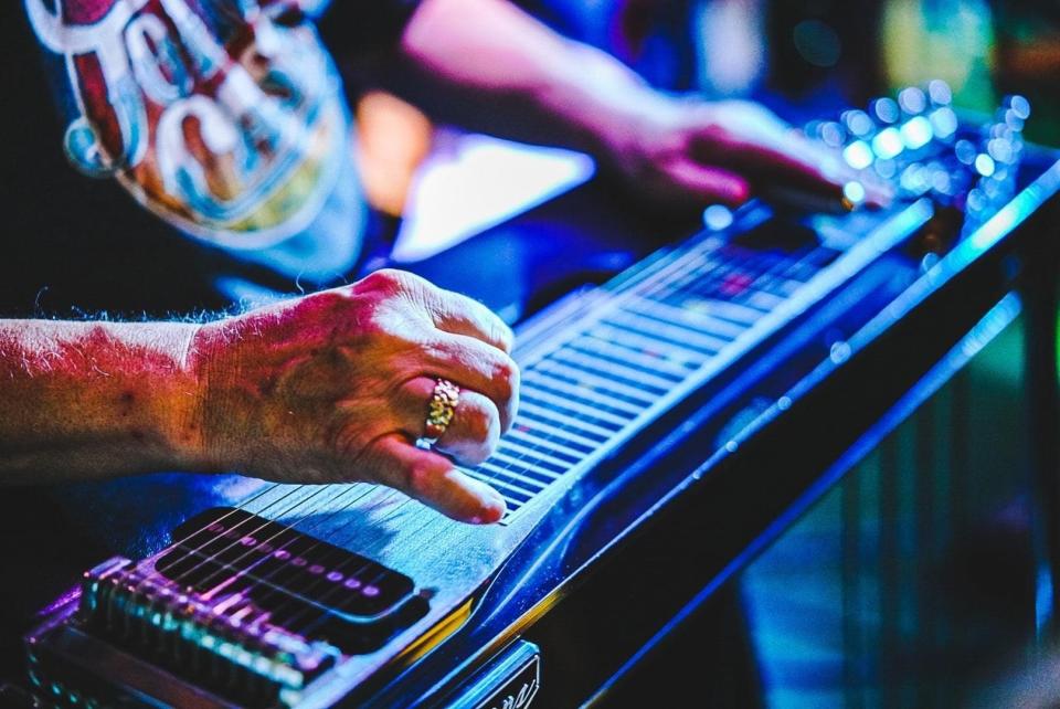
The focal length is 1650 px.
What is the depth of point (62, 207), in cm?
65.5
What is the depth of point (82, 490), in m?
0.605
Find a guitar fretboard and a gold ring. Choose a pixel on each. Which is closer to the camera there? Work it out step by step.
Guitar fretboard: at (637, 357), depth ~ 69.5 cm
Gold ring: at (440, 412), depth ~ 56.4 cm
Compare the depths: 56.4 < 69.5
Answer: gold ring
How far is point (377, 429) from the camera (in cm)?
56.4
